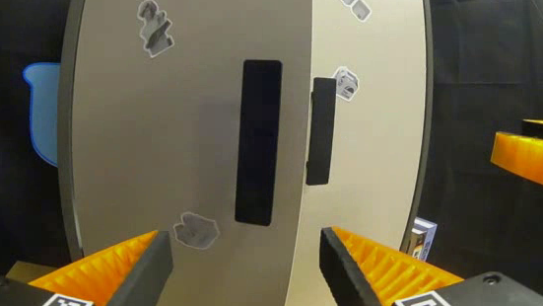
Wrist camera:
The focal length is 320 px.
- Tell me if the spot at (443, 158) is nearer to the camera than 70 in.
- yes
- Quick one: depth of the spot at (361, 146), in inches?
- 17.8 in
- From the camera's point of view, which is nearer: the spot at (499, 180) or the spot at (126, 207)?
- the spot at (126, 207)
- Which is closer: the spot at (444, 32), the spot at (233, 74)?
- the spot at (233, 74)
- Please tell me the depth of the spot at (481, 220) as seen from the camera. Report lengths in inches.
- 40.3 in
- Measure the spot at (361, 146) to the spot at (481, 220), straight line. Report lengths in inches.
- 37.8 in
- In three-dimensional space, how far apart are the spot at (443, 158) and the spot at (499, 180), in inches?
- 10.2 in
